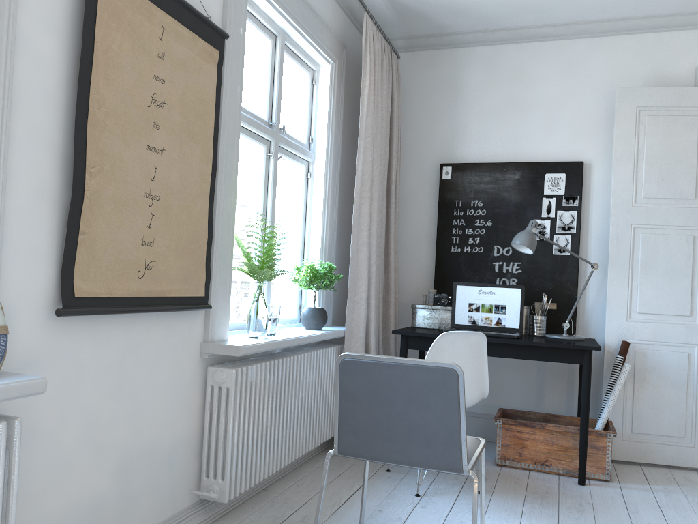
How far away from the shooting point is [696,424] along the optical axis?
367cm

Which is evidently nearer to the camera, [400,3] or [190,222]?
[190,222]

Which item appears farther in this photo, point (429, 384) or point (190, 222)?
point (190, 222)

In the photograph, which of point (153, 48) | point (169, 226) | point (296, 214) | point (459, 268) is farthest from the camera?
point (459, 268)

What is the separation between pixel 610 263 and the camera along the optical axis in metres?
3.79

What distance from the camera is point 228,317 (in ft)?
8.67

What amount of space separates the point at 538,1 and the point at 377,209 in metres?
1.62

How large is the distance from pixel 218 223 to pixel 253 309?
0.45 metres

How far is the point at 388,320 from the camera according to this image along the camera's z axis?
13.4ft

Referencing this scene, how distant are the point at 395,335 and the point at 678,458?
6.18ft

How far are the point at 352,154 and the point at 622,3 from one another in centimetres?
190

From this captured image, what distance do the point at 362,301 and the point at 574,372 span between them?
153 cm

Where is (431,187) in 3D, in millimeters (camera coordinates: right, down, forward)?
(597, -613, 4355)

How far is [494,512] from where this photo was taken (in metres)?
2.80

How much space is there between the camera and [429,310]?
3956 millimetres

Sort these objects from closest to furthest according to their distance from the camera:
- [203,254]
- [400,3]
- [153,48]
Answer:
[153,48] < [203,254] < [400,3]

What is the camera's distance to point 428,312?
13.0ft

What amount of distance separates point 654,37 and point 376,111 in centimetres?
188

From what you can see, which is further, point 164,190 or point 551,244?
point 551,244

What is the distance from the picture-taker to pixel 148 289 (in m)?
2.09

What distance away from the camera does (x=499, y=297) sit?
12.5 feet

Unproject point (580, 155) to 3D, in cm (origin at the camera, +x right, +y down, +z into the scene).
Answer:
(154, -78, 403)

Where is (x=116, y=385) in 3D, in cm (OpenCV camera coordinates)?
(-78, 38, 201)
